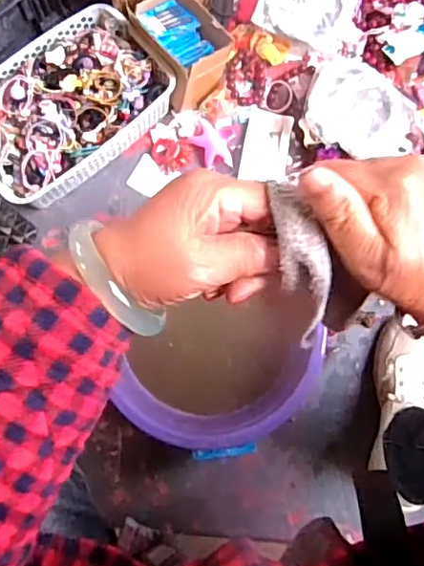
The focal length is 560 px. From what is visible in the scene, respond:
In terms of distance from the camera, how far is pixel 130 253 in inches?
10.92

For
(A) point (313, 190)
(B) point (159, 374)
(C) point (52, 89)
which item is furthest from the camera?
(B) point (159, 374)

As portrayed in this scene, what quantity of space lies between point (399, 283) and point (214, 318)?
0.918 meters

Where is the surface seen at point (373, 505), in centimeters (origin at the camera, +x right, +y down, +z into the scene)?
(12.1, 16.3, 45.3)

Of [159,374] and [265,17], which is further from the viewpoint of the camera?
[159,374]

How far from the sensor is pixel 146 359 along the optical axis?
1.230 metres

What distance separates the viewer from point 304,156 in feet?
2.781

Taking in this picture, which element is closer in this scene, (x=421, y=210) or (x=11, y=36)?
(x=421, y=210)

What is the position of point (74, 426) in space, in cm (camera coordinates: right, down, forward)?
(-7.0, 7.2, 29.9)

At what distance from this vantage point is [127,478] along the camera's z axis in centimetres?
80.1

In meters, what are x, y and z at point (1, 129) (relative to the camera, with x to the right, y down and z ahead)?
(-0.291, -0.212, 0.739)

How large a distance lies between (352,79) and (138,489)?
25.65 inches

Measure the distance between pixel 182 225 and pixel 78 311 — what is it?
0.066 m

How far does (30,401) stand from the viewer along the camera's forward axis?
0.279m

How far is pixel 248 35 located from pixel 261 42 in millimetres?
24

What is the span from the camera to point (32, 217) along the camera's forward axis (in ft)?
2.673

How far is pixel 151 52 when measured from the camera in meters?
0.764

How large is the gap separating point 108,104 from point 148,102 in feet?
0.190

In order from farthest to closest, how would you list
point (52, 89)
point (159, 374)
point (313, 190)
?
point (159, 374) > point (52, 89) > point (313, 190)

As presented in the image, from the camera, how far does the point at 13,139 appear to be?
0.739 meters

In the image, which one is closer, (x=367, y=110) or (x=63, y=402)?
(x=63, y=402)

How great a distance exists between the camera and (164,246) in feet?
0.903

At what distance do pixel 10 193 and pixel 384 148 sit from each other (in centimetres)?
54.6
